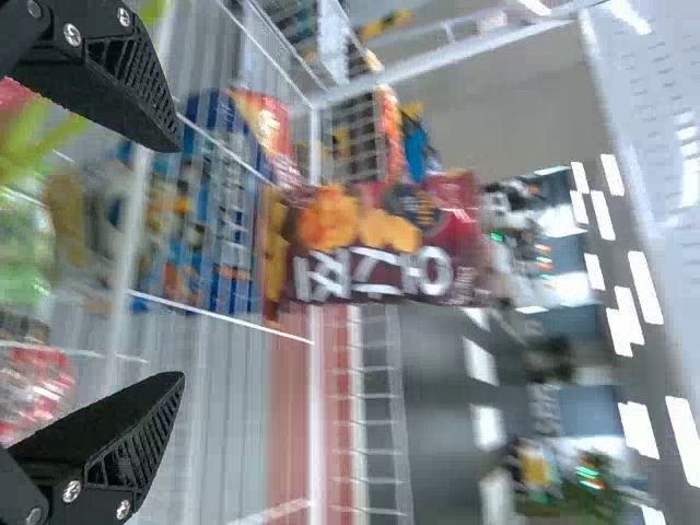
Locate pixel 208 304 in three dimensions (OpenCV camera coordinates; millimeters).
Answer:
(-160, 49, 470)

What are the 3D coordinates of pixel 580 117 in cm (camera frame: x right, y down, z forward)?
(104.3, -66.2, 198.1)

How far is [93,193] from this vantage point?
0.499 metres

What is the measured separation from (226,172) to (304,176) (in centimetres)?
10.8

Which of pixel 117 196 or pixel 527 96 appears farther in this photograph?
pixel 527 96

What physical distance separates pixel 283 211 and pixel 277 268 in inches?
2.36

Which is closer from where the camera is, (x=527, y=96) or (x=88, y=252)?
(x=88, y=252)

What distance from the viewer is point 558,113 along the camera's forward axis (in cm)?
197.3

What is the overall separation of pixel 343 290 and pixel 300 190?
0.378ft

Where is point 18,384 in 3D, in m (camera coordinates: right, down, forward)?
(-0.406, 0.151, 0.514)

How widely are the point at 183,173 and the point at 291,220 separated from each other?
155mm

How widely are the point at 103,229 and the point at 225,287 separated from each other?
159mm

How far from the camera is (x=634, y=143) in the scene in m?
0.403

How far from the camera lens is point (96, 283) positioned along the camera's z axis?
0.486 m

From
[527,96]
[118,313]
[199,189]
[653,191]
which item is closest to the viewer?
[118,313]

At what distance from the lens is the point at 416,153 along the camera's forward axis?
5.397ft

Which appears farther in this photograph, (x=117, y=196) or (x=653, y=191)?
(x=117, y=196)

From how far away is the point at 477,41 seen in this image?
51.9 centimetres

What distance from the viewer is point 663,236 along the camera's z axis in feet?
1.218

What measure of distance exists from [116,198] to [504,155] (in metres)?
2.118

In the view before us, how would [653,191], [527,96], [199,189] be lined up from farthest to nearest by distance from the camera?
[527,96]
[199,189]
[653,191]

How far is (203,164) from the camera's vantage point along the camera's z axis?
492mm

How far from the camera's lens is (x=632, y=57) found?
1.411 feet
